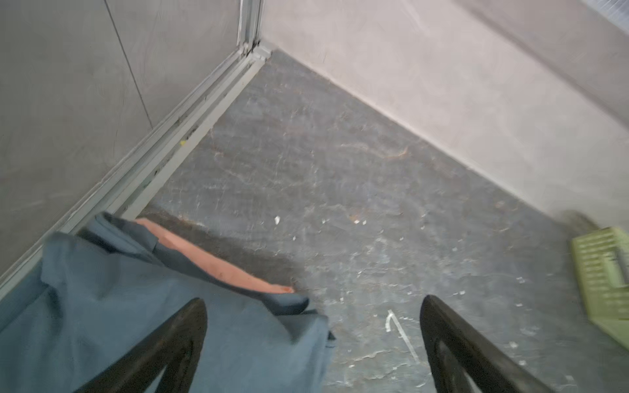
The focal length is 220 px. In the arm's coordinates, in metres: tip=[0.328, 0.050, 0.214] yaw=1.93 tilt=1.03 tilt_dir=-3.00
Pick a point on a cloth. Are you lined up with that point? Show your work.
Cloth: at (114, 281)
Spot straight below the gripper: (268, 320)
Offset right in the image ≈ -0.113 m
Offset up in the image ≈ 0.023 m
Image right, in the arm's axes = (cos(yaw), sin(yaw)) = (cos(1.93), sin(1.93)) = (-0.352, 0.936)
Image up, in the arm's axes = (-sin(yaw), cos(yaw)) = (-0.936, -0.352)
Move = offset right × image right + offset up × image up = -0.113 × (-0.352, 0.936) + 0.023 × (-0.936, -0.352) = (0.018, -0.114) m
Goal = tip + move = (0.328, 0.050) + (0.018, -0.114) = (0.346, -0.064) m
Distance to move = √(0.018² + (-0.114)²) = 0.115 m
Lined up (within 0.02 m)? 0.115 ≥ 0.02, so no
